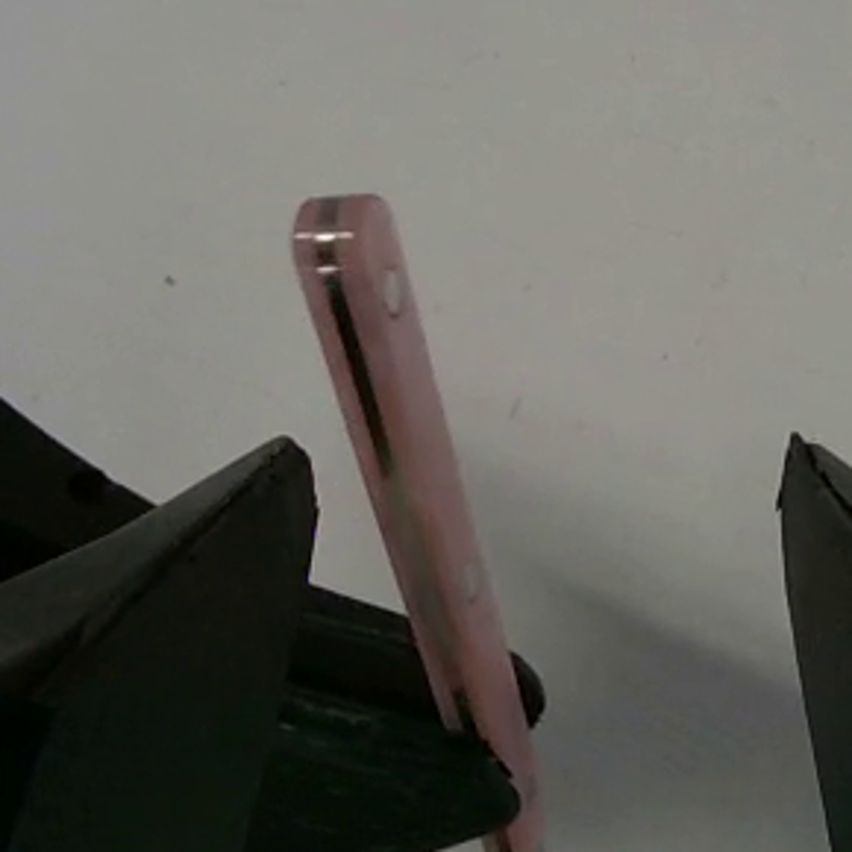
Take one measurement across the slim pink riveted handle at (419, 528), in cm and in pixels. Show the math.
Real size ≈ 1.2 cm
Edges: (386, 538), (468, 514)
Size in the image = √((468 − 386)² + (538 − 514)²) = 85 px
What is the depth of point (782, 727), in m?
0.298
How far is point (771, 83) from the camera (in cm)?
31.0
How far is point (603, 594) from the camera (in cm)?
33.5
